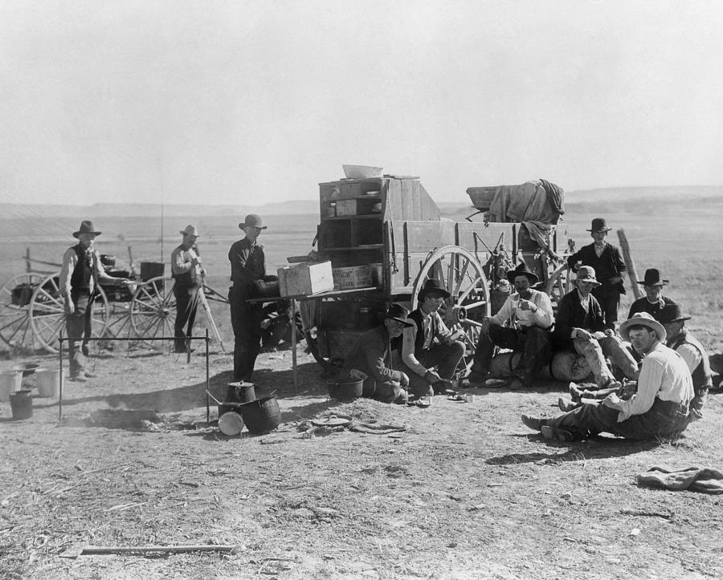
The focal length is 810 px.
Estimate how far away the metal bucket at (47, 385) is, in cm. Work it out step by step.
Edge pixels: (48, 368), (48, 397)
Actual size: about 32.3 cm
Size in the image = 397 - 368 = 29 px
Distance from the camera = focal length * actual size / size in the image = 810 * 32.3 / 29 = 902.2 cm
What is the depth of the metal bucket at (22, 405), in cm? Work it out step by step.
Edge pixels: (21, 389), (21, 420)
Actual size: about 30.3 cm
Size in the image = 420 - 389 = 31 px
Distance from the camera = focal length * actual size / size in the image = 810 * 30.3 / 31 = 791.7 cm
